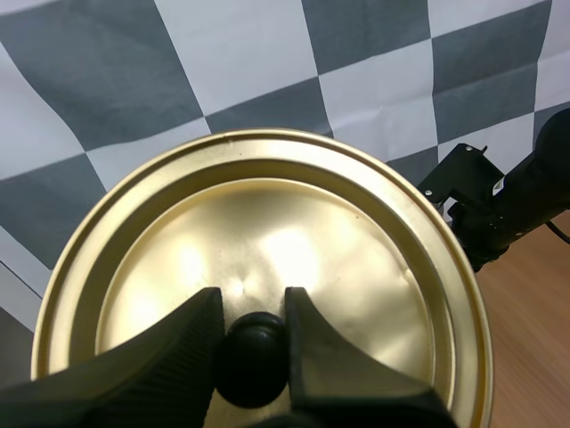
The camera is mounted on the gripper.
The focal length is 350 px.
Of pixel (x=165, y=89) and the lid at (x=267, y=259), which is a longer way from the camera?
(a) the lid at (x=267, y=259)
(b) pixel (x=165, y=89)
(b) pixel (x=165, y=89)
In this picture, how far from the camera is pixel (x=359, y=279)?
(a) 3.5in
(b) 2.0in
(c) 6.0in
(c) 6.0in
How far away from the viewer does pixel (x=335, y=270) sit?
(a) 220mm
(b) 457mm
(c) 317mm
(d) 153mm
(d) 153mm
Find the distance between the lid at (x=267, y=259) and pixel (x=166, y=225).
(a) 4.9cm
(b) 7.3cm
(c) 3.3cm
(a) 4.9cm
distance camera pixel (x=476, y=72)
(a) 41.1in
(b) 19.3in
(b) 19.3in
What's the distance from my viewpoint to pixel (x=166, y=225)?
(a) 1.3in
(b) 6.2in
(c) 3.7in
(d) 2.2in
(b) 6.2in
